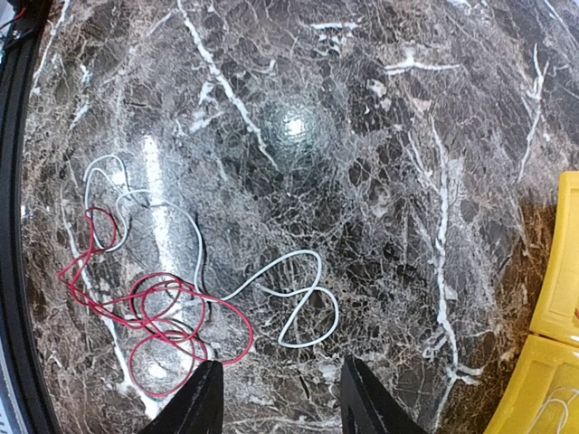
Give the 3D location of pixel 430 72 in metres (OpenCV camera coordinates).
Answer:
(0.119, -0.115, 0.209)

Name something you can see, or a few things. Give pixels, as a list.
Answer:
- white cable (298, 307)
- looped red cable (154, 316)

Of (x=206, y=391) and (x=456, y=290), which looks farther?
(x=456, y=290)

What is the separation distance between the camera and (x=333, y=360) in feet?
0.600

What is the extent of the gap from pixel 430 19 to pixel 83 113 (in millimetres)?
323

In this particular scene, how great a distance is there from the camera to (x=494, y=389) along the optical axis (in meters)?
0.167

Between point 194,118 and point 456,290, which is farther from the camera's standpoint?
point 194,118

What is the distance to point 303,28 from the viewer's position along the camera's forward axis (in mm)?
224

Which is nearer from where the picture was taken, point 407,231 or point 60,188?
point 407,231

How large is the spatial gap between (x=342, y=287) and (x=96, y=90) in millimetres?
264

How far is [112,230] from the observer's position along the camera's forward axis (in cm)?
20.8

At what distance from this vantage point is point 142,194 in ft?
0.690

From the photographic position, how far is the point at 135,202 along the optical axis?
210mm

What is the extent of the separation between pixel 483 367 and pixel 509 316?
0.042 m

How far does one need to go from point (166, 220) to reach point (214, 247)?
0.132ft

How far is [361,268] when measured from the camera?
0.626 ft

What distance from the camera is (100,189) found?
0.704 feet

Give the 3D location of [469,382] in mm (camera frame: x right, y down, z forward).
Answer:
(134, 117, 171)
